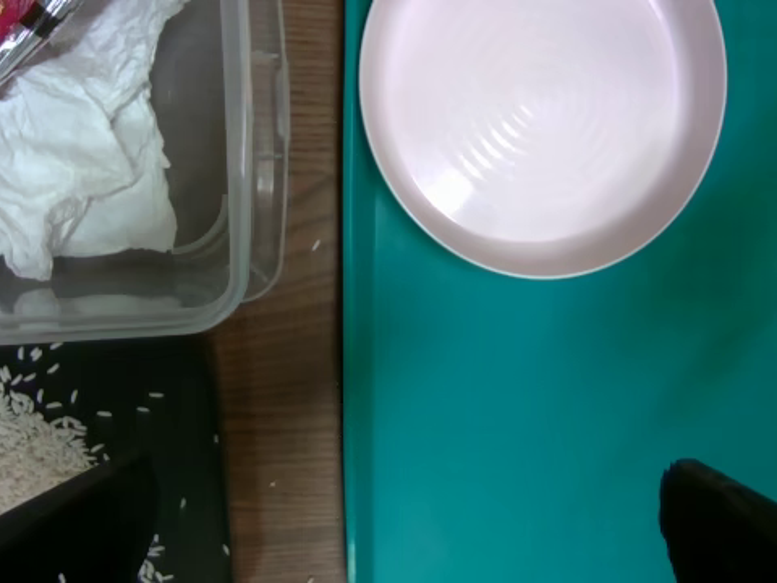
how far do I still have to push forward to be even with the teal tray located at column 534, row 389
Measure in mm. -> 174 millimeters.
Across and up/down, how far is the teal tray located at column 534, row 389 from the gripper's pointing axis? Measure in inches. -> Right by 2.8 inches, then down by 4.3 inches.
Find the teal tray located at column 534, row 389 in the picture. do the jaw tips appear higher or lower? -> Lower.
